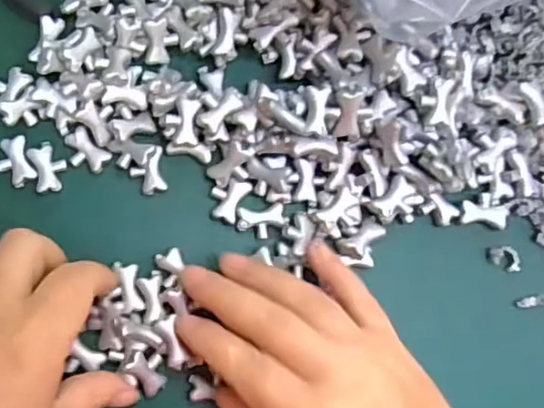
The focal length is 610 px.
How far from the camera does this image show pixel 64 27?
295 millimetres

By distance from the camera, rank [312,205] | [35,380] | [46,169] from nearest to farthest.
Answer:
[35,380], [46,169], [312,205]

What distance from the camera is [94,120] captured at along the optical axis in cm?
28.8

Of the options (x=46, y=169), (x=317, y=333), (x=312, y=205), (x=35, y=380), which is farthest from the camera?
(x=312, y=205)

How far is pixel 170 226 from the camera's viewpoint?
0.974 feet

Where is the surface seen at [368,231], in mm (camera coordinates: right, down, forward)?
(45, 14, 314)

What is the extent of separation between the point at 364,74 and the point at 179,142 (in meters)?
0.10

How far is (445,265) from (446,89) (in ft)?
0.29

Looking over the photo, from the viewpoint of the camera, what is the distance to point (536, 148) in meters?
0.34

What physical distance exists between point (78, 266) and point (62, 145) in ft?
0.24

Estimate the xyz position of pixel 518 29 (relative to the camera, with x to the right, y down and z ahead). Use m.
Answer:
(0.121, -0.088, 0.342)

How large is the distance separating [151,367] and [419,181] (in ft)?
0.52

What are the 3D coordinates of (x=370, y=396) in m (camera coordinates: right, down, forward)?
(0.037, 0.076, 0.245)

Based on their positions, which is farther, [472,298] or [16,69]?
[472,298]

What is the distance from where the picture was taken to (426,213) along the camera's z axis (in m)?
0.33

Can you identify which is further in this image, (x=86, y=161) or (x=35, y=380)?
(x=86, y=161)

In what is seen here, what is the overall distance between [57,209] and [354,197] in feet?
0.48

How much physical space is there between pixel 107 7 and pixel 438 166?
181 millimetres

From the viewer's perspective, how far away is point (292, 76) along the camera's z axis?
0.32m

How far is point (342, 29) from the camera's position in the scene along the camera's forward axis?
319 mm

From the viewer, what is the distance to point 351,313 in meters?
0.28

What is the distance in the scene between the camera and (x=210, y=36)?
310mm
